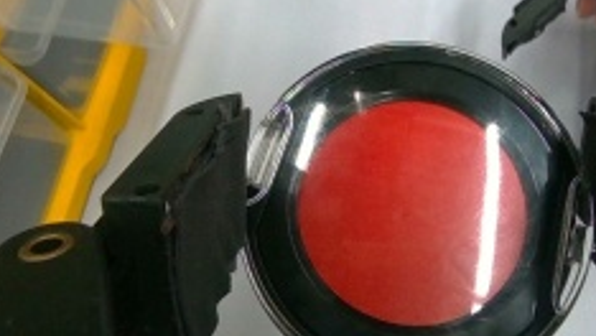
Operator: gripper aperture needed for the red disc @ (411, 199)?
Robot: approx. 3.5 cm
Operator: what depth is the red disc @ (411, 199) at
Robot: approx. 8.4 cm
